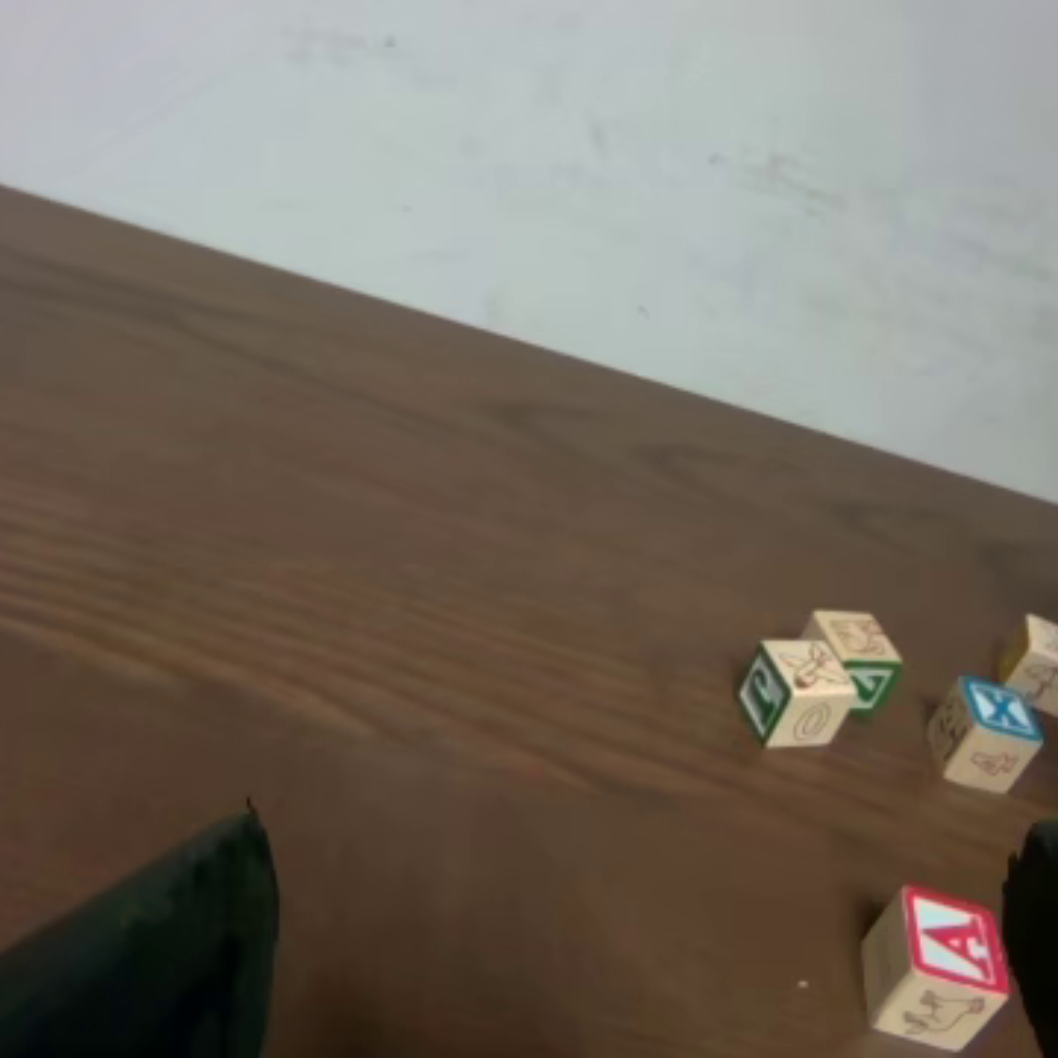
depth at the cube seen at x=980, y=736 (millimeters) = 368
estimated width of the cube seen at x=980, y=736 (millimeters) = 38
